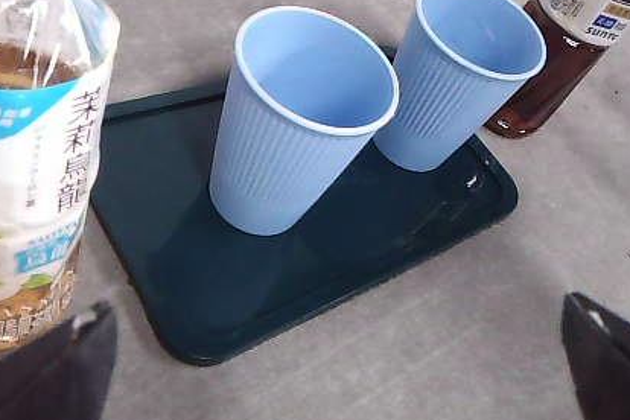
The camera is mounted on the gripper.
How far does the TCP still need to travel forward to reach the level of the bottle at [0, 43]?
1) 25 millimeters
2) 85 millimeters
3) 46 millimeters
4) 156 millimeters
2) 85 millimeters
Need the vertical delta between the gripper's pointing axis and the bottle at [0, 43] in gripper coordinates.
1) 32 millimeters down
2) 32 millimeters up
2) 32 millimeters up
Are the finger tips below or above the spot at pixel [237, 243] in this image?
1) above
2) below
2) below
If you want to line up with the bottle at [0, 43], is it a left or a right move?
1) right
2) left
2) left
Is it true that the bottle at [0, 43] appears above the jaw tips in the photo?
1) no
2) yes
2) yes
